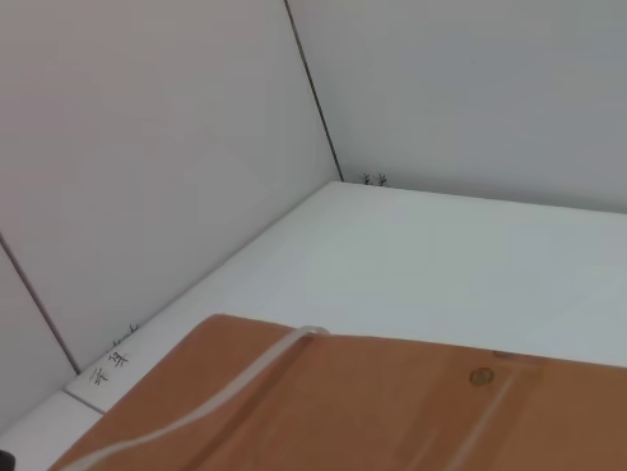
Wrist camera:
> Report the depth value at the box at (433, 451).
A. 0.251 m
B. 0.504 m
B.
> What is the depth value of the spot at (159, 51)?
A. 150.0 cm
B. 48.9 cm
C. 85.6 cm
C.
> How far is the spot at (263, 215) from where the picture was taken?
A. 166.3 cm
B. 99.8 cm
B.
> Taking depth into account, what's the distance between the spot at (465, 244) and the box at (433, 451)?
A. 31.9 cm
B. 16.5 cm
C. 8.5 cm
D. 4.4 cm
A.
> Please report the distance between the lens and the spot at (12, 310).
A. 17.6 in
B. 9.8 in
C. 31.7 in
C.
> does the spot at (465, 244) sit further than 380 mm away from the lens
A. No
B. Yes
B.
